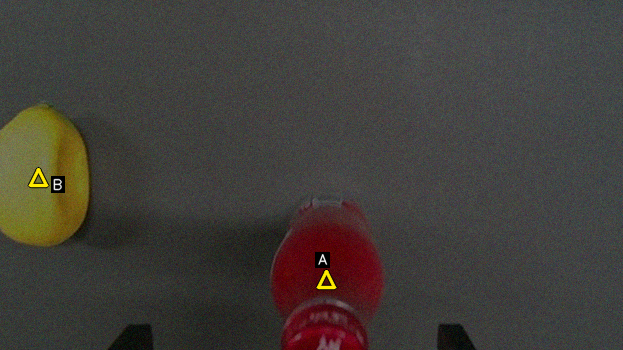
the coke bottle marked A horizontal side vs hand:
Right.
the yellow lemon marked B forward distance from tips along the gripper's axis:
118mm.
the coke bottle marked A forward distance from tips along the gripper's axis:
17mm.
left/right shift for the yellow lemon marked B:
Left: 149mm.
